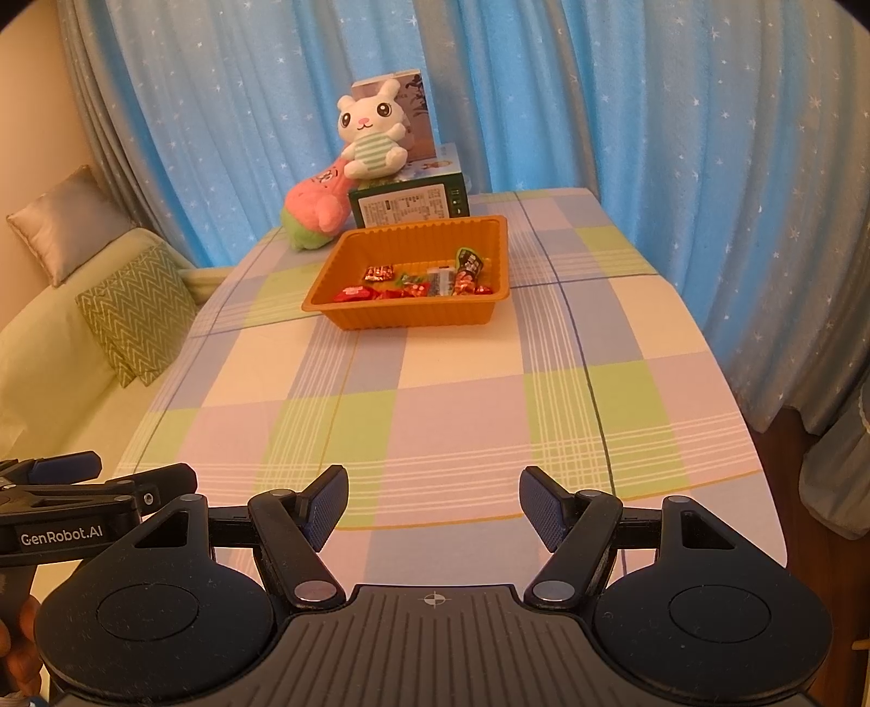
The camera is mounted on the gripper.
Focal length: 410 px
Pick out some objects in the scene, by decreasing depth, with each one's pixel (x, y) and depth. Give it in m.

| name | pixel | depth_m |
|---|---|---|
| green zigzag pillow | [145, 310] | 1.125 |
| pink plush toy | [315, 211] | 0.722 |
| orange plastic basket | [413, 248] | 0.644 |
| green cardboard box | [433, 188] | 0.643 |
| red snack packet | [380, 273] | 0.635 |
| white plush toy | [372, 128] | 0.606 |
| red snack packet | [414, 289] | 0.573 |
| red snack packet | [358, 293] | 0.558 |

